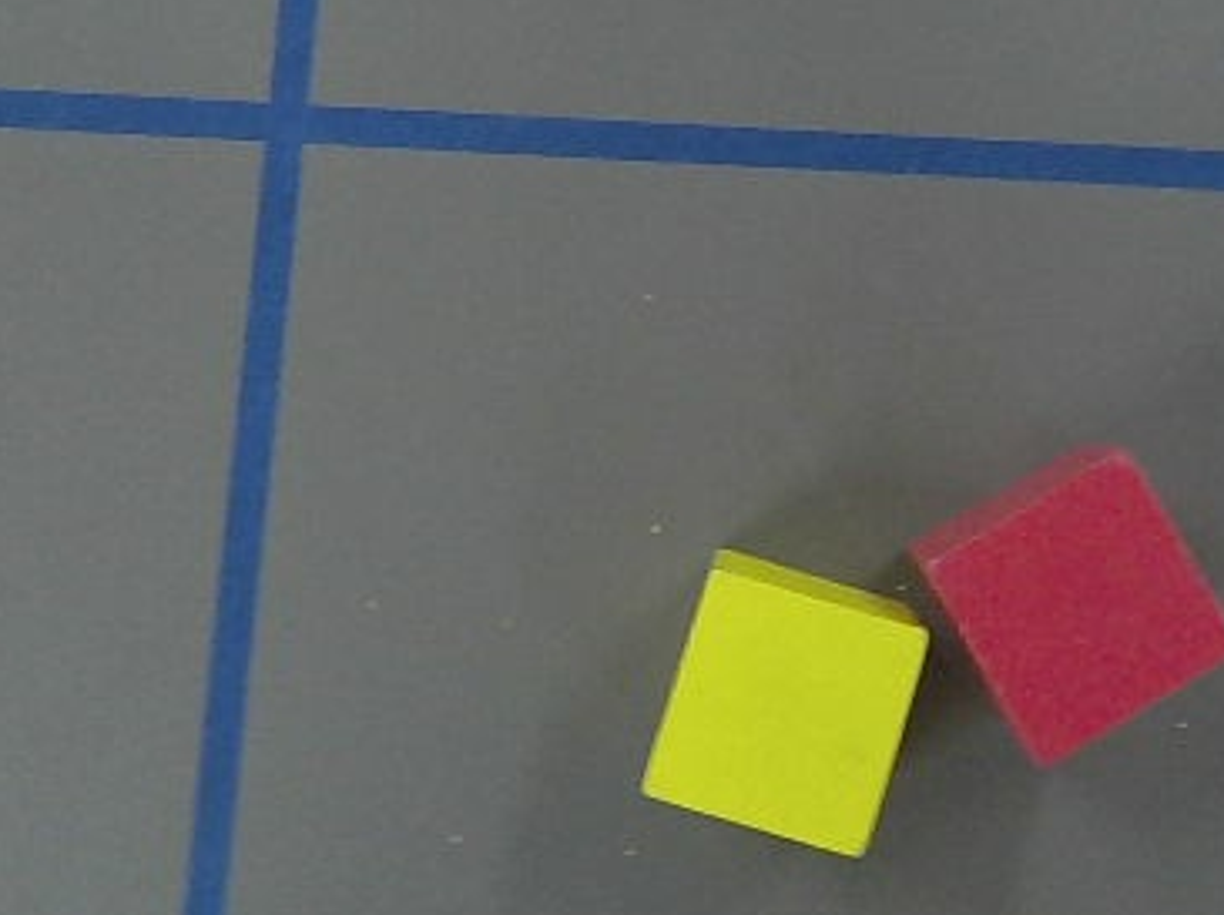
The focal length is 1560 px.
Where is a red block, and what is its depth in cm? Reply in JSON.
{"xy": [1071, 584], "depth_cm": 32.0}
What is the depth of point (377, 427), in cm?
37.7
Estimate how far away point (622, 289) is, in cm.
37.9
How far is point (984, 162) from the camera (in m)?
0.380
